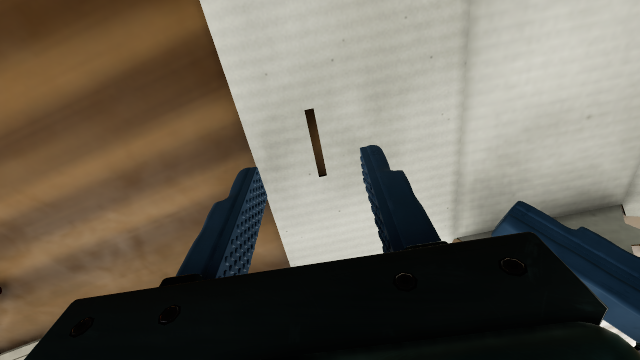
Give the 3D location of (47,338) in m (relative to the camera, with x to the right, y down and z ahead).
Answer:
(-0.060, 0.035, 0.063)

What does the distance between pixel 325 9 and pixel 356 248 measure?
0.156 m

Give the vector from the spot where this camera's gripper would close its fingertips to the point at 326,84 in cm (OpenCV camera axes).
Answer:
(0.8, -4.8, 0.1)

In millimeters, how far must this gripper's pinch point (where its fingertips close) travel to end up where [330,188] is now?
37

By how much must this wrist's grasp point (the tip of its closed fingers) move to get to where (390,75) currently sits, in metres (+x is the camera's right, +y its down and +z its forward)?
(0.042, -0.053, 0.002)

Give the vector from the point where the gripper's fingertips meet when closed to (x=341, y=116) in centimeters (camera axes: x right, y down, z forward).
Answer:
(1.7, -3.2, 1.1)

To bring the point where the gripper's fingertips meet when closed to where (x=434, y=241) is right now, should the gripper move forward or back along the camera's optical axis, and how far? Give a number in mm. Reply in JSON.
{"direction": "back", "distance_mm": 71}

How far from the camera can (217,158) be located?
0.562 feet

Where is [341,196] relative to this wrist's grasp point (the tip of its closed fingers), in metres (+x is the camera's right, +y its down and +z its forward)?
(0.019, 0.015, 0.038)

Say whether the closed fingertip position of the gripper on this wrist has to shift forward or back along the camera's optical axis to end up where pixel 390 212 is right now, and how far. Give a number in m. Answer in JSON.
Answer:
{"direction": "back", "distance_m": 0.056}

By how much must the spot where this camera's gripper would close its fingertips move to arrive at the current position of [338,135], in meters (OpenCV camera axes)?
(0.015, -0.023, 0.016)

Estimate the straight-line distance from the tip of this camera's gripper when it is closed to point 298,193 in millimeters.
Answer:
37

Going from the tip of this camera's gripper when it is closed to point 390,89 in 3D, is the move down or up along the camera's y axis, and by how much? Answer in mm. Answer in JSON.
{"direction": "up", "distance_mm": 46}

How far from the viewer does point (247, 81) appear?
149mm

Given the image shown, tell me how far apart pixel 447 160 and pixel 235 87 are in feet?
0.445

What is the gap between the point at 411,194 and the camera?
0.338ft

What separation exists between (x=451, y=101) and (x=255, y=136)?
0.376ft

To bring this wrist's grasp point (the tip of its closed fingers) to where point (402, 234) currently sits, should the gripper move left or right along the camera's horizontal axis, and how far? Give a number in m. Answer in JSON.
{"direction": "right", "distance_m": 0.029}

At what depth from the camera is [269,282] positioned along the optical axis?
6.4 cm

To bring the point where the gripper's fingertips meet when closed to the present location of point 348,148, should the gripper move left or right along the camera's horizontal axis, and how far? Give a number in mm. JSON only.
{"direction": "right", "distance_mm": 22}
